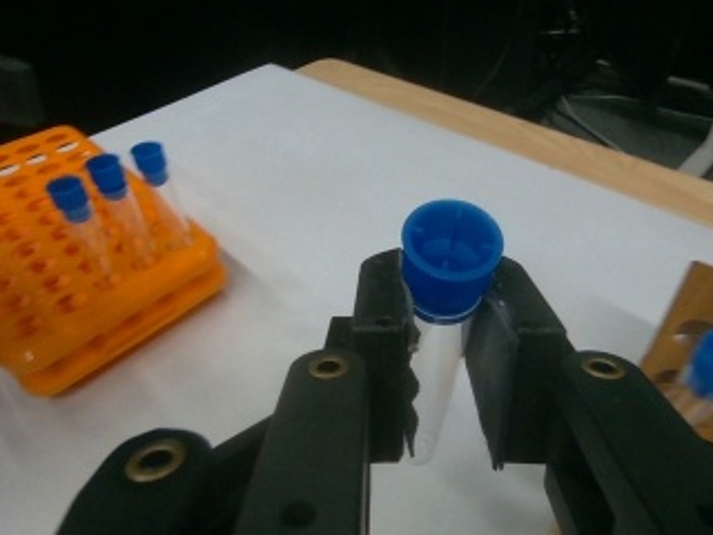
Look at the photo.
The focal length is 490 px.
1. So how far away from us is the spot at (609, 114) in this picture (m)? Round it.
Roughly 1.71 metres from the viewpoint.
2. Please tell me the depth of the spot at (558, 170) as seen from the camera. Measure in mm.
407 millimetres.
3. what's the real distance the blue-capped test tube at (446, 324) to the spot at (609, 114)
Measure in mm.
Close to 1951 millimetres.
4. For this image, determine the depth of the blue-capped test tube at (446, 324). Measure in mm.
The blue-capped test tube at (446, 324) sits about 76 millimetres away.
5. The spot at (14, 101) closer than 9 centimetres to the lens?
nope
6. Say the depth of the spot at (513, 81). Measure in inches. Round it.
Roughly 60 inches from the viewpoint.
